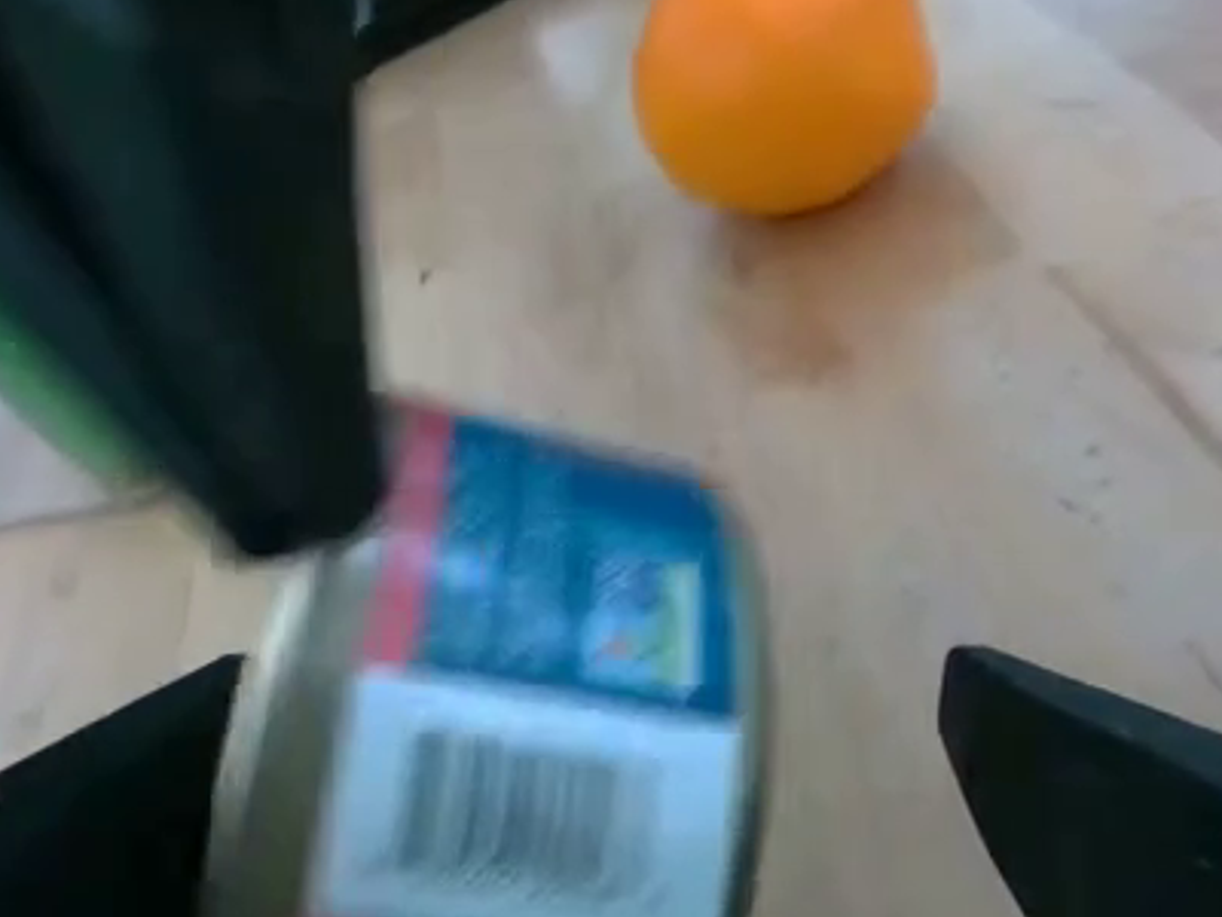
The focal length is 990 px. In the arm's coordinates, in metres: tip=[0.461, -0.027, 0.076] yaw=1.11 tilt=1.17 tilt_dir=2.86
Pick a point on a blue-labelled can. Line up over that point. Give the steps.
Blue-labelled can: pixel (536, 729)
Where the gripper would land: (603, 685)
Offset right in the picture ≈ 0.001 m
Offset up in the picture ≈ -0.021 m
Picture right, in the arm's axes = (cos(yaw), sin(yaw)) = (cos(1.11), sin(1.11)) = (0.445, 0.896)
Picture up, in the arm's axes = (-sin(yaw), cos(yaw)) = (-0.896, 0.445)
Move = offset right · picture right + offset up · picture up = 0.001 · (0.445, 0.896) + (-0.021) · (-0.896, 0.445) = (0.019, -0.008) m
Goal = tip + move = (0.461, -0.027) + (0.019, -0.008) = (0.480, -0.035) m
Length of the move = √(0.019² + (-0.008)²) = 0.021 m
Lined up before the move (within 0.02 m)? 0.021 ≥ 0.02, so no
